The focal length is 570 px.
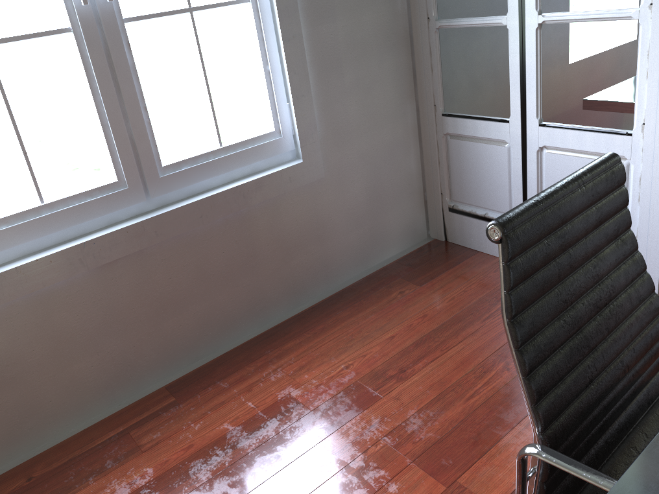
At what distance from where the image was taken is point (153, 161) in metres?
2.25

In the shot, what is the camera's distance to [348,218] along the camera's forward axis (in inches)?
114

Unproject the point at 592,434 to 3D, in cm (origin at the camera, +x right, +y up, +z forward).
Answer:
(51, -36, 114)

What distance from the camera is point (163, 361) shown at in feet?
8.00

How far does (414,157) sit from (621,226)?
194 cm

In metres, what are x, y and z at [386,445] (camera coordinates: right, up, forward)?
(0.19, -0.65, 1.94)

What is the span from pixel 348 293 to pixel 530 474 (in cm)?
182

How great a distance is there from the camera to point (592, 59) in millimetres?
2200

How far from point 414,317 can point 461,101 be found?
3.54ft

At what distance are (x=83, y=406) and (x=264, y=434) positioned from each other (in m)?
0.76

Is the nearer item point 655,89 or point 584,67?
point 655,89

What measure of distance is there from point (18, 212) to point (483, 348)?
1.81 metres

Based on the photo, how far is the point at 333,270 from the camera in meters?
2.92

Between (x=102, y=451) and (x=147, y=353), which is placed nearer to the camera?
(x=102, y=451)

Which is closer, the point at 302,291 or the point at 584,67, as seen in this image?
the point at 584,67

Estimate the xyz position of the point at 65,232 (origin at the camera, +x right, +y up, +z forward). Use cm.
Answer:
(-98, 5, 213)

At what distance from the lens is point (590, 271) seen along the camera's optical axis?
1.13 m

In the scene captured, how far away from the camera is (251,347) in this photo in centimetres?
255

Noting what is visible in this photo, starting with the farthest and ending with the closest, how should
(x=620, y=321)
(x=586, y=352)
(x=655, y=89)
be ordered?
(x=655, y=89), (x=620, y=321), (x=586, y=352)

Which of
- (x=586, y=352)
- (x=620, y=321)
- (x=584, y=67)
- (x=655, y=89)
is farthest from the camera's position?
(x=584, y=67)

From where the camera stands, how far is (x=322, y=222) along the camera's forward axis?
2790mm

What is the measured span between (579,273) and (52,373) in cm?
188

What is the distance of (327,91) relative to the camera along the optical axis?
8.56 feet
